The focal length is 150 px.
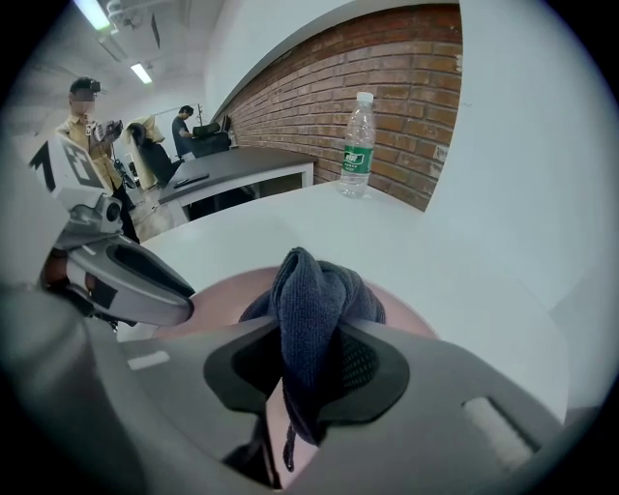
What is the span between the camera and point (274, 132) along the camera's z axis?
104.3cm

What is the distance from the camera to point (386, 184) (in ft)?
1.763

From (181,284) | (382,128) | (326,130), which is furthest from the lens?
(326,130)

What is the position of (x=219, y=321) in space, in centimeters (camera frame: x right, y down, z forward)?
(-9.1, 8.2, 12.5)

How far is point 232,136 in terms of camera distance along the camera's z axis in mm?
1943

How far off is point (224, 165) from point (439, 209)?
976mm

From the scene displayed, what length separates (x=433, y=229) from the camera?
0.856 feet

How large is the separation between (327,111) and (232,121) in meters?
2.221

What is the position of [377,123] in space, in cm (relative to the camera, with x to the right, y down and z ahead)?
(27.0, -46.0, 44.4)

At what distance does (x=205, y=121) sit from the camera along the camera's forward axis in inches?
100.53

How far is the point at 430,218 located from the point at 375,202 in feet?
0.471

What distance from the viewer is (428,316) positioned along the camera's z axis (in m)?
0.130

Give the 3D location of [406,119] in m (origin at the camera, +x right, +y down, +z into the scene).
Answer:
(0.338, -0.420, 0.355)

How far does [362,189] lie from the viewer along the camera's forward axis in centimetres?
32.2

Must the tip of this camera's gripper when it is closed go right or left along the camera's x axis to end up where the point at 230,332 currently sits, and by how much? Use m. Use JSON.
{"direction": "left", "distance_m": 0.036}

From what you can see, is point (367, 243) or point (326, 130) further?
point (326, 130)

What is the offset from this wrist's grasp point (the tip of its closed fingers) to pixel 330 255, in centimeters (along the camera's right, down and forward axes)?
(3.8, -3.3, 9.6)

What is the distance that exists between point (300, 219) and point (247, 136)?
6.507ft

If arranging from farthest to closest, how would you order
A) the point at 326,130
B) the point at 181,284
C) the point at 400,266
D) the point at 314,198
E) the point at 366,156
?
the point at 326,130 → the point at 314,198 → the point at 366,156 → the point at 400,266 → the point at 181,284

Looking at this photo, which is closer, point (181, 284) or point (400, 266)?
point (181, 284)

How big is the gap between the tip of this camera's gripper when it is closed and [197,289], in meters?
0.140

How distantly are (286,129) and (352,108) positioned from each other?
58.5 cm

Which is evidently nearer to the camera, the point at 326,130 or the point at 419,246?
the point at 419,246

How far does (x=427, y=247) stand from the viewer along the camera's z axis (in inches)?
8.57

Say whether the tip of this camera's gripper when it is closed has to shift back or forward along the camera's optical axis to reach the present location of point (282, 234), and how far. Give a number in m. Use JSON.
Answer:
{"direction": "forward", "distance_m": 0.129}

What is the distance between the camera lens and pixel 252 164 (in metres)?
0.687

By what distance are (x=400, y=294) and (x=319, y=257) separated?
11.5 cm
